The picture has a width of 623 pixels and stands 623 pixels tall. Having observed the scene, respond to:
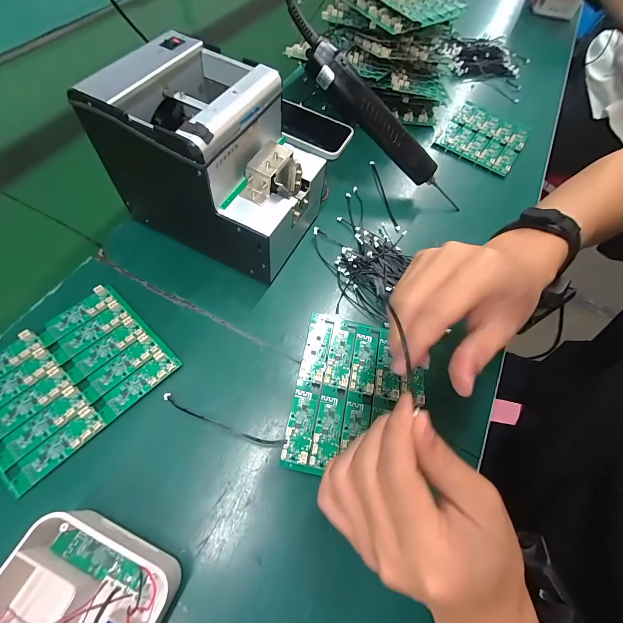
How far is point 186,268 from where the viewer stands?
0.354 m

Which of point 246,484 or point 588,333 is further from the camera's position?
point 588,333

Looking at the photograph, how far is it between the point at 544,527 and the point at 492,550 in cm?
19.9

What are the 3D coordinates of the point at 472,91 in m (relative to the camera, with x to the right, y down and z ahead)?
(0.289, -0.396, 0.580)

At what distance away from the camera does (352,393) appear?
305mm

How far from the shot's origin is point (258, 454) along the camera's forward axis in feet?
0.915

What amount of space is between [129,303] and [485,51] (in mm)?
768

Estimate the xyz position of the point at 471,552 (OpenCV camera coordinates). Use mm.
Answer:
(73, 109, 146)

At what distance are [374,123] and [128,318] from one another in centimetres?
34.7

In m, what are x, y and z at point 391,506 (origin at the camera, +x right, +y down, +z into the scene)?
(0.039, 0.097, 0.160)

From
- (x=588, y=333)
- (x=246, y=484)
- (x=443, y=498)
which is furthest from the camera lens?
(x=588, y=333)

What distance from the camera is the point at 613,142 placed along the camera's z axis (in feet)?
2.612

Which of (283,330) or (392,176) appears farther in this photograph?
(392,176)

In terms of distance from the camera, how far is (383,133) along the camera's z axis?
1.268 feet

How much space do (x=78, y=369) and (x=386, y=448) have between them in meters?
0.277

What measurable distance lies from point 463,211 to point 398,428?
37.4 centimetres

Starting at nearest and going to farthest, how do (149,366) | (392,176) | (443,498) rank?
(443,498) < (149,366) < (392,176)

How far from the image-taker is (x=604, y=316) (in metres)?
1.175

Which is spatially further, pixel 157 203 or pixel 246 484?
pixel 157 203

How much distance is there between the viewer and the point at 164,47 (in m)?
0.290

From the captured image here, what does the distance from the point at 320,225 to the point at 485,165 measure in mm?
285

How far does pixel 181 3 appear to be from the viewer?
2.324ft

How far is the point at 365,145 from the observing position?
0.462m
